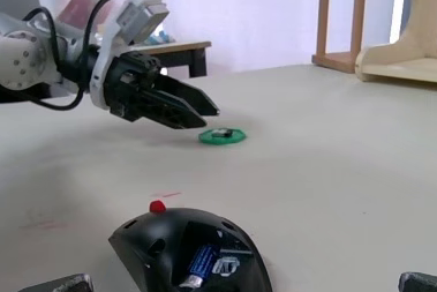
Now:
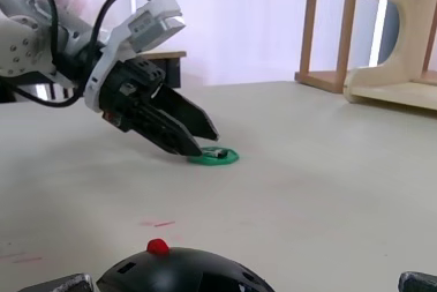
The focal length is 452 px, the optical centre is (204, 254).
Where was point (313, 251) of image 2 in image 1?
[298, 211]
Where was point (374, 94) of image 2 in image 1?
[385, 71]
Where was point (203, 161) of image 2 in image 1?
[211, 140]
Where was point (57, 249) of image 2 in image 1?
[79, 217]
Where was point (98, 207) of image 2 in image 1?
[116, 183]
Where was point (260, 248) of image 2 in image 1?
[251, 210]
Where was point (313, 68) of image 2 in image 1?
[329, 50]
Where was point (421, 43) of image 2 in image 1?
[435, 18]
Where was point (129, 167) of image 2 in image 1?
[146, 150]
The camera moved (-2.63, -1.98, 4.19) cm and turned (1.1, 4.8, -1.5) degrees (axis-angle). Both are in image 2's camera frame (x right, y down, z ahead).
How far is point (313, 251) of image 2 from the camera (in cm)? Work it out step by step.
Match in image 1: (298, 211)
Lens distortion: small
Without the rotation = (298, 211) rotated by (-1.1, -4.8, 1.5) degrees = (260, 222)
Shift in x = 260 − 313 = -53 px
Pixels from centre = 260 − 204 = 56 px
Depth = (focal length × move right − pixels from centre × move ahead) / shift = (452 × (-2.63) − 56 × 4.19) / (-53) = (-1188.76 − 234.64) / (-53) = -1423.4 / (-53) = 26.9 cm
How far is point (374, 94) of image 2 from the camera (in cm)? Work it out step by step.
Match in image 1: (385, 71)
Lens distortion: small
Without the rotation = (385, 71) rotated by (-1.1, -4.8, 1.5) degrees = (346, 90)
Shift in x = 346 − 374 = -28 px
Pixels from centre = 346 − 204 = 142 px
Depth = (focal length × move right − pixels from centre × move ahead) / shift = (452 × (-2.63) − 142 × 4.19) / (-28) = (-1188.76 − 594.98) / (-28) = -1783.74 / (-28) = 63.7 cm
